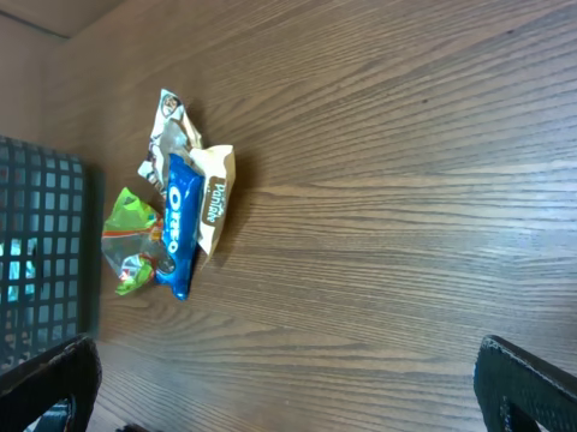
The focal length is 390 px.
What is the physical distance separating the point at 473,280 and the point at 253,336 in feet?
0.859

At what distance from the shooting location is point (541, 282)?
29.8 centimetres

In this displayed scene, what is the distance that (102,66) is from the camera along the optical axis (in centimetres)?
74.7

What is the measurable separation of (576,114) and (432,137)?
4.18 inches

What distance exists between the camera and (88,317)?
2.240 feet

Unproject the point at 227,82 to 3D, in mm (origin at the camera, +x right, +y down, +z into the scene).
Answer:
(-82, -181, 524)

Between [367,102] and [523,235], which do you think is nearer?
[523,235]

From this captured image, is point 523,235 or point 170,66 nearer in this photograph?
point 523,235

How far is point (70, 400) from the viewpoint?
8.3 cm

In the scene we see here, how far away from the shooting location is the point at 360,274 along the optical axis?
0.391m

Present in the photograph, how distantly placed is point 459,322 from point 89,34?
0.861 metres

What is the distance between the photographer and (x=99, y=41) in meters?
0.764

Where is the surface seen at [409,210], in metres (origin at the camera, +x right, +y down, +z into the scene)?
(0.112, -0.005, 0.363)

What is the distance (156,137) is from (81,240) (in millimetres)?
274

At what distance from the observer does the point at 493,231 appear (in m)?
0.319

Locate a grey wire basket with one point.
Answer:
(1, 241)

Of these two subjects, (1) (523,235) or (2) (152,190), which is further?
(2) (152,190)

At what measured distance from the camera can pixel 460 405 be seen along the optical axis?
327 mm
